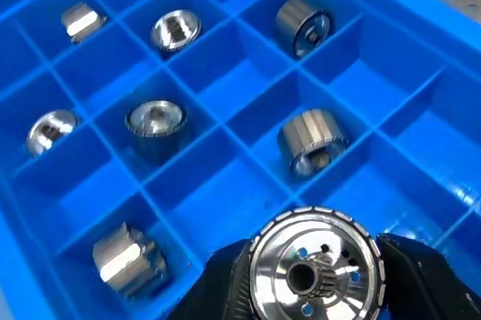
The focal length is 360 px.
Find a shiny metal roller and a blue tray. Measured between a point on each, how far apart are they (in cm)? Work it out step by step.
Shiny metal roller: pixel (312, 140), depth: about 17.5 cm
Blue tray: pixel (455, 163), depth: about 19.0 cm
Offset across the image: about 7.9 cm
Depth offset = 19.0 - 17.5 = 1.5 cm
Distance = sqrt(offset across the image^2 + depth offset^2) = sqrt(7.9^2 + 1.5^2) = 8.0 cm
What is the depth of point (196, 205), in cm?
20.2
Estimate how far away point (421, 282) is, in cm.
7.5
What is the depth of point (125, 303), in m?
0.182
